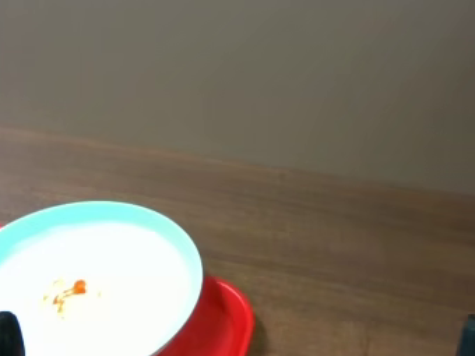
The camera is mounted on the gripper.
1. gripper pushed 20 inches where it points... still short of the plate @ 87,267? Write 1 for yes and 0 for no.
0
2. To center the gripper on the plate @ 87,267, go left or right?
Left.
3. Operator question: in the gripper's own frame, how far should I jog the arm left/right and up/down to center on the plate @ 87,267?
5.0 inches left / 6.2 inches down.
